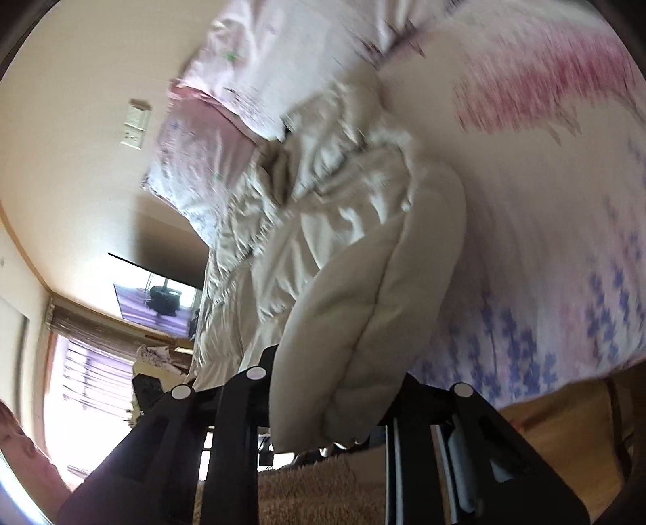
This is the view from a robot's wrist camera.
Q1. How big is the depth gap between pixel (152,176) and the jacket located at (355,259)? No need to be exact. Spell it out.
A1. fifty-seven centimetres

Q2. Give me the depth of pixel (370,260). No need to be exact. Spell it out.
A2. eight centimetres

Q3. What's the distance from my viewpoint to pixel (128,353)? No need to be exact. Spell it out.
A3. two hundred forty-seven centimetres

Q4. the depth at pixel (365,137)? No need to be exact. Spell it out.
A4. twenty-three centimetres

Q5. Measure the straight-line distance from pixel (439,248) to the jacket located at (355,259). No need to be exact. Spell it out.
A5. four centimetres

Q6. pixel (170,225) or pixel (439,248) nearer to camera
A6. pixel (439,248)

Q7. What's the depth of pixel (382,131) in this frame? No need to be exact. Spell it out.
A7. twenty-two centimetres

